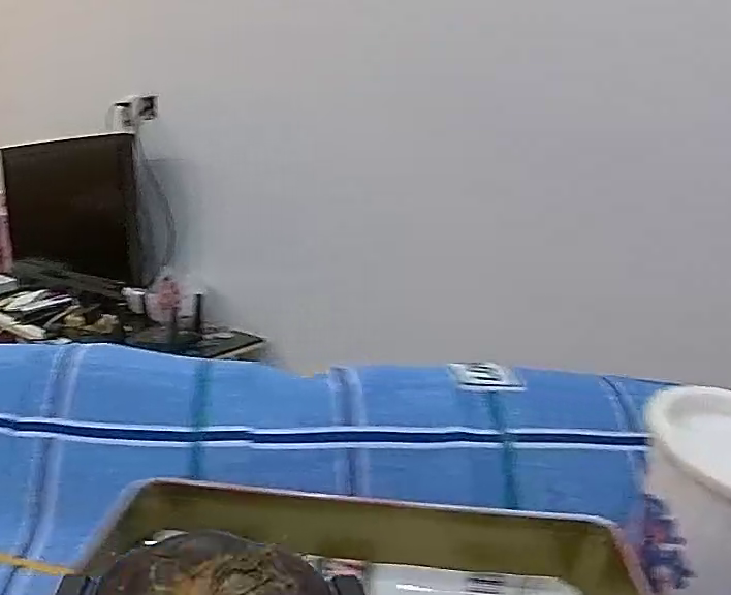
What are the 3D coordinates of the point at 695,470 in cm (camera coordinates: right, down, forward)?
(11.6, 5.0, 19.1)

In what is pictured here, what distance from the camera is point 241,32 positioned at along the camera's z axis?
1.51 meters

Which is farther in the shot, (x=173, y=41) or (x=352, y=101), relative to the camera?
(x=173, y=41)

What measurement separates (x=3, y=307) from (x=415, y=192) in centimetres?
139.2

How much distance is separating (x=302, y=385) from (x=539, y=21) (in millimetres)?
1044

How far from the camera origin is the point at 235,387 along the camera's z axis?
0.32m

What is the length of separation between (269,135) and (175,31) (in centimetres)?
47.0

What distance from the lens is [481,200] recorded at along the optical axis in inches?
49.17

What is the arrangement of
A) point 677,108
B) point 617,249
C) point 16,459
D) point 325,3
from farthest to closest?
point 325,3
point 617,249
point 677,108
point 16,459

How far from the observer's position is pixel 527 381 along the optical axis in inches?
13.39

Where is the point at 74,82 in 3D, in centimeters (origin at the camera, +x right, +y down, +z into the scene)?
(-93.3, -78.2, 193.5)

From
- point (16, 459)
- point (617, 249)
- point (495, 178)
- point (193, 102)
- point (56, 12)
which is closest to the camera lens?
point (16, 459)

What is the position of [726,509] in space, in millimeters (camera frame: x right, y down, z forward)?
(127, 62, 183)

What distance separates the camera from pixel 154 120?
1743mm

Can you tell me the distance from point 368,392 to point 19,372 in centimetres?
19.2

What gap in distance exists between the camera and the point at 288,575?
0.10 m

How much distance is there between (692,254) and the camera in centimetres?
102.5

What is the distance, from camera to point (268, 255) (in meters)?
1.58

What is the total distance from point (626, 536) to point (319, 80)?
1.33m

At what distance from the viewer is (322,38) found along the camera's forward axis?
1386 mm

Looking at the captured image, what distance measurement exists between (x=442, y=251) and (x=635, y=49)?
584mm

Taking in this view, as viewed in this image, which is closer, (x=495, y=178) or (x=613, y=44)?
(x=613, y=44)
